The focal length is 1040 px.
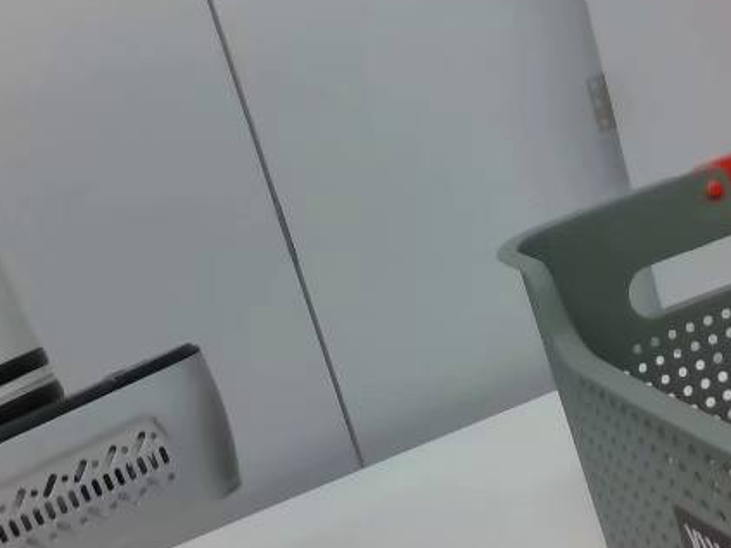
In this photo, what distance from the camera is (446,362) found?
33.04 inches

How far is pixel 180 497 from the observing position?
33.7 centimetres

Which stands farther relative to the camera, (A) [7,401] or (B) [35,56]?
(B) [35,56]

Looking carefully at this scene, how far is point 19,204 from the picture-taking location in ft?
2.41

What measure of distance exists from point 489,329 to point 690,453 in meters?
0.49

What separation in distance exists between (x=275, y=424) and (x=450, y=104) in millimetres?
281

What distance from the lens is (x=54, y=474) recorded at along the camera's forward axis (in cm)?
32.1

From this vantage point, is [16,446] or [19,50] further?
[19,50]

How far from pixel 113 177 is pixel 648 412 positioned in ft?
1.62

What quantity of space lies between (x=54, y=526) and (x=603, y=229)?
0.989 ft

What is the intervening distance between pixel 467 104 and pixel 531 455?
0.885 feet

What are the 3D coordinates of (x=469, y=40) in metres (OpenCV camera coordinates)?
(0.078, -0.177, 0.800)

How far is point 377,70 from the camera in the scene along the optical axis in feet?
2.59

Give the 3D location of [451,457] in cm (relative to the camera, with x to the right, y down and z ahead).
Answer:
(6.3, 13.4, 76.7)

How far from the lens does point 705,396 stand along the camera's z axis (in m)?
0.54

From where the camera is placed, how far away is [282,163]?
78.6 cm

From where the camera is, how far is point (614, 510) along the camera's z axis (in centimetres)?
46.0

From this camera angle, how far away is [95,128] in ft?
2.44

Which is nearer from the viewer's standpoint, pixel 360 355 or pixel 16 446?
pixel 16 446

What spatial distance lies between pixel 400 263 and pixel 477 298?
70 mm

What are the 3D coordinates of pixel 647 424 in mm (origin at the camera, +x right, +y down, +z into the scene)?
(101, 54, 383)
